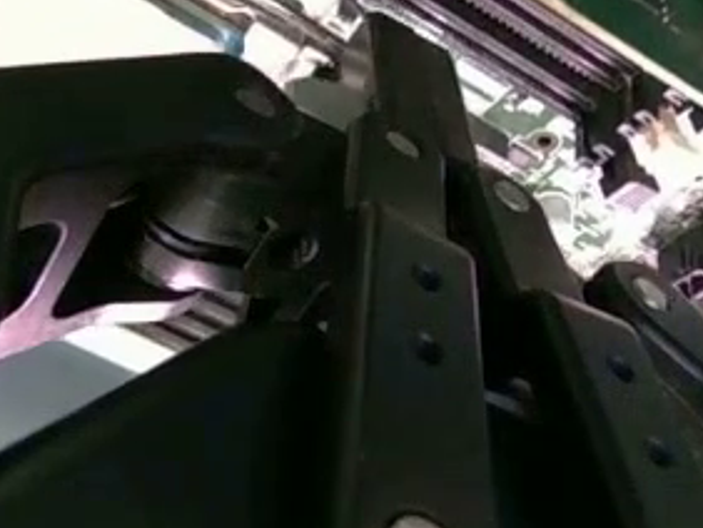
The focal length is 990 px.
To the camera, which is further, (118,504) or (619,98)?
(619,98)

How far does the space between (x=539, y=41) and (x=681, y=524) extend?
103 mm

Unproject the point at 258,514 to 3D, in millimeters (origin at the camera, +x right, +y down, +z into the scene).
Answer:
(-7, 18, 74)

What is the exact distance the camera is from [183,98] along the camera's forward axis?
108 millimetres

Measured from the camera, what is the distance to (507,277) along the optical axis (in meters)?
0.11

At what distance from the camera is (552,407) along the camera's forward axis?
0.313 feet

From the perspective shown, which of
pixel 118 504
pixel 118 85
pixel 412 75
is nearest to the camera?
pixel 118 504

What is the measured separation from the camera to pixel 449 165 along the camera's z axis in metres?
0.12

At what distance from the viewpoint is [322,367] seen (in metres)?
0.09

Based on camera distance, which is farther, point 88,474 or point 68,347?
point 68,347

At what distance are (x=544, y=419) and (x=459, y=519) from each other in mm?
26

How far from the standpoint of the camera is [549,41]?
0.529 feet

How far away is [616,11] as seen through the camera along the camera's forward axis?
12.8 centimetres

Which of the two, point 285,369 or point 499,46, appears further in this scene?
point 499,46

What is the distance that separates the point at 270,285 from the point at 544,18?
75mm

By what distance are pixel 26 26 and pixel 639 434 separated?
0.430ft

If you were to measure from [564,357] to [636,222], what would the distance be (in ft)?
0.38

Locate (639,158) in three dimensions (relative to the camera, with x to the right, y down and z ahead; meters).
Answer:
(0.048, -0.018, 0.167)

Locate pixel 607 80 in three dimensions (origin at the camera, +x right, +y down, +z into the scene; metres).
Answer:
(0.044, -0.032, 0.170)

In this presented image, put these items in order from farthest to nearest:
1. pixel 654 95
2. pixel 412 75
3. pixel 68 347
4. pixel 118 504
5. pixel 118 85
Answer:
1. pixel 68 347
2. pixel 654 95
3. pixel 412 75
4. pixel 118 85
5. pixel 118 504

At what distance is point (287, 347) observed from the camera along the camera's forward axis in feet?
0.29

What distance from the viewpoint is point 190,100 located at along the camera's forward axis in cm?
10.8

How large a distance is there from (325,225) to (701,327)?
5.0 cm
